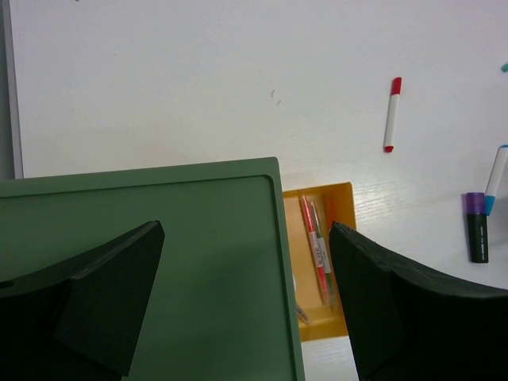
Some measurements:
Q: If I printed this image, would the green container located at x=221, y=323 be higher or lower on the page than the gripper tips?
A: lower
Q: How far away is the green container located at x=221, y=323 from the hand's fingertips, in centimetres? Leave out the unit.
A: 8.6
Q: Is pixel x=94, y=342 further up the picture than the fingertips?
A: no
